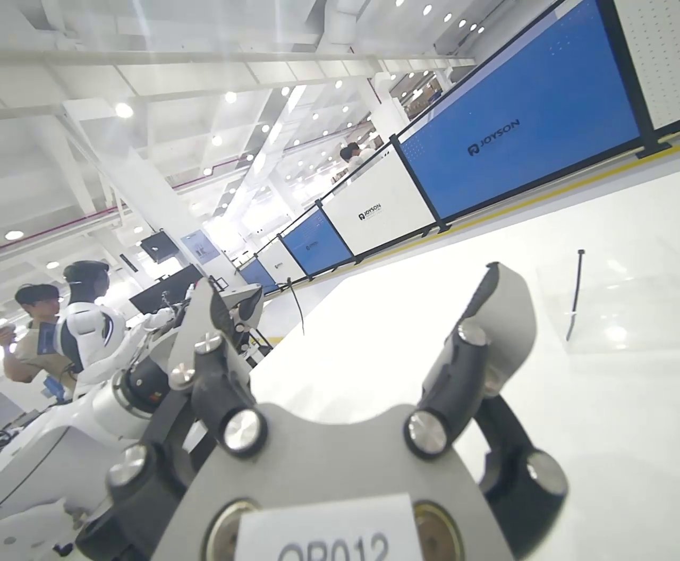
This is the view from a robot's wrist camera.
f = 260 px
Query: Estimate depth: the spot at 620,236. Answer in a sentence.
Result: The z-distance from the camera to the spot at 620,236 is 0.30 m.
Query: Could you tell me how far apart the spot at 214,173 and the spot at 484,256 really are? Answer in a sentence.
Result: Measured in 3D, the distance from the spot at 214,173 to the spot at 484,256 is 8.69 m.
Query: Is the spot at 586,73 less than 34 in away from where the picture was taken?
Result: nope
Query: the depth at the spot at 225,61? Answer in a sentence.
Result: In camera coordinates, the spot at 225,61 has a depth of 5.90 m.
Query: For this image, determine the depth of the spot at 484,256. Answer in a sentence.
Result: Seen from the camera, the spot at 484,256 lies at a depth of 0.44 m.
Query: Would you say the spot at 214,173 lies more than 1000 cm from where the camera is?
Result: nope
